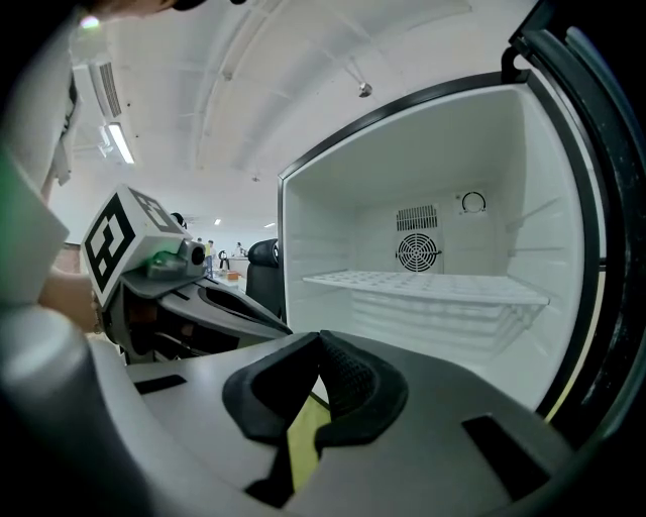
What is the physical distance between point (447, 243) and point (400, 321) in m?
0.20

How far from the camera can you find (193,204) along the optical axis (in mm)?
2945

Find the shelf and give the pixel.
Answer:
[429, 286]

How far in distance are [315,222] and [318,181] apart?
8.9cm

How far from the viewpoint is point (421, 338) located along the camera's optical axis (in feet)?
0.94

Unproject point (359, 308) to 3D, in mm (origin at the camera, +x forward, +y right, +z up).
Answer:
(408, 109, -148)

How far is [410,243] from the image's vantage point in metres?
0.31

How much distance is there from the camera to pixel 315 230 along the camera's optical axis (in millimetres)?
332

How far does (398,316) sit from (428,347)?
102mm

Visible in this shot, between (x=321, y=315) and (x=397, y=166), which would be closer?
(x=397, y=166)

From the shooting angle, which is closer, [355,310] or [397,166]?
[397,166]

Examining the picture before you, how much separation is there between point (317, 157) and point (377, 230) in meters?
0.23

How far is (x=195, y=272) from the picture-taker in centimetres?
13.1

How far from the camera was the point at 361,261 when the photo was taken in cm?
40.7

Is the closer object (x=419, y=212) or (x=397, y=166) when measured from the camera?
(x=397, y=166)

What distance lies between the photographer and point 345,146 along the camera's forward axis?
0.18 metres

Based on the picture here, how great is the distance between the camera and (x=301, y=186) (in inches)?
11.58

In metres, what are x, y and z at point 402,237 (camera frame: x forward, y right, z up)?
(0.323, 0.185, 0.041)
